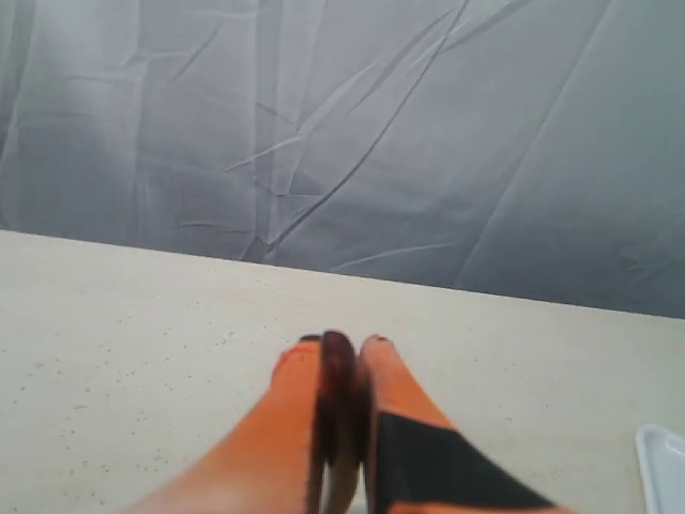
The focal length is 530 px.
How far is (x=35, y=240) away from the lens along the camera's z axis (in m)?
0.390

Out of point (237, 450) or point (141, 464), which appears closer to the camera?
point (237, 450)

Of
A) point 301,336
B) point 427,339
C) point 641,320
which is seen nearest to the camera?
point 301,336

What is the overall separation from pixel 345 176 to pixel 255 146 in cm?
10.0

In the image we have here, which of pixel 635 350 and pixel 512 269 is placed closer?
pixel 635 350

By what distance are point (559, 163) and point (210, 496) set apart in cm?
59.9

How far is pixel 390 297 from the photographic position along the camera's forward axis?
474 millimetres

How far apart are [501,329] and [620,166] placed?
260 mm

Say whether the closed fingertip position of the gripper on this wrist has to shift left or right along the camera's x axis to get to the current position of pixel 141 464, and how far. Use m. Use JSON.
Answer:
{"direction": "left", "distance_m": 0.107}

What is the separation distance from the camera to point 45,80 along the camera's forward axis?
45.4 centimetres

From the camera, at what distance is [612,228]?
657 millimetres

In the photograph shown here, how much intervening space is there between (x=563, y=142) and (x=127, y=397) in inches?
19.30

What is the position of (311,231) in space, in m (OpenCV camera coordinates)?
(-0.033, -0.001, 0.596)

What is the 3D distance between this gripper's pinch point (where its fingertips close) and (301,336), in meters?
0.282

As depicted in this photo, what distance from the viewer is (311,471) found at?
65 mm

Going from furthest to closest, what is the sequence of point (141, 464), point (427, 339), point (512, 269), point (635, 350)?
point (512, 269) > point (635, 350) > point (427, 339) > point (141, 464)

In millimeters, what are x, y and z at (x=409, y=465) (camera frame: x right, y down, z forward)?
(9, 29, 67)

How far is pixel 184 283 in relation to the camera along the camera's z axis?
40.3 cm

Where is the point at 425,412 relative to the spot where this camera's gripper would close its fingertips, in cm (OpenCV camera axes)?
(1.2, -0.4, -3.7)

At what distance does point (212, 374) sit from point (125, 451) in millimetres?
71

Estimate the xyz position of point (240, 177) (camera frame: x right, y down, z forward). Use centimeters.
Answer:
(-10.4, -5.7, 54.2)

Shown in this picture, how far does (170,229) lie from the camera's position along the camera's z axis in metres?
0.564

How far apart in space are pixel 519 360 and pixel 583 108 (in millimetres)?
275

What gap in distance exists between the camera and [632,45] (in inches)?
20.45

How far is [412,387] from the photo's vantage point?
0.092 metres

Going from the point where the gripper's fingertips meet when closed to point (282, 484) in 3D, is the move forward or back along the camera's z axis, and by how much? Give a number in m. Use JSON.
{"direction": "back", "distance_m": 0.058}

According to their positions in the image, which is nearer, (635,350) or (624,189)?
(635,350)
